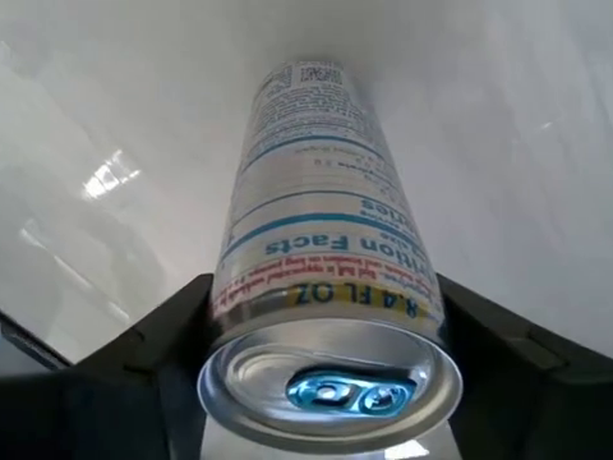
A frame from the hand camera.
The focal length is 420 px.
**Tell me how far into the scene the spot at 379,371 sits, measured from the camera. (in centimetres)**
Roughly 7.5 centimetres from the viewpoint.

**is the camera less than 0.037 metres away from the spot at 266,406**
no

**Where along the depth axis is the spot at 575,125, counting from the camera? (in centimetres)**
About 18.0 centimetres.

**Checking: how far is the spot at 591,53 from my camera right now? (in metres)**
Around 0.163 metres.

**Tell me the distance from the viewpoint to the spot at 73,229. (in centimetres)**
Around 24.4 centimetres.

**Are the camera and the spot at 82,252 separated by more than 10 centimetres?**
yes

